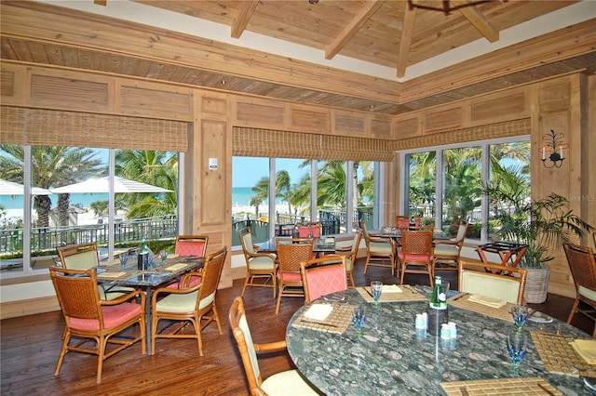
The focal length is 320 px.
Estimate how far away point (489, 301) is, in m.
2.13
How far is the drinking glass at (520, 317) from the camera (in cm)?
173.2
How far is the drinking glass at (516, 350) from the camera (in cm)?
136.5
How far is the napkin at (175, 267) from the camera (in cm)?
328.9
